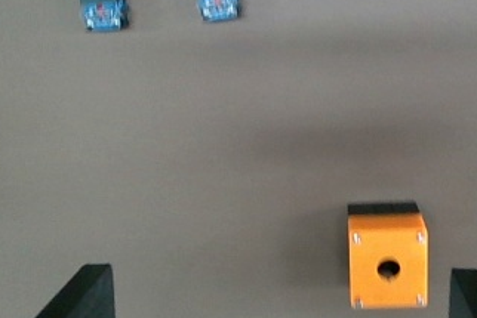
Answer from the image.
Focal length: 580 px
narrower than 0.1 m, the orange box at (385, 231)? yes
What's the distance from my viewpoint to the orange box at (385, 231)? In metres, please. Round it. 0.52 m
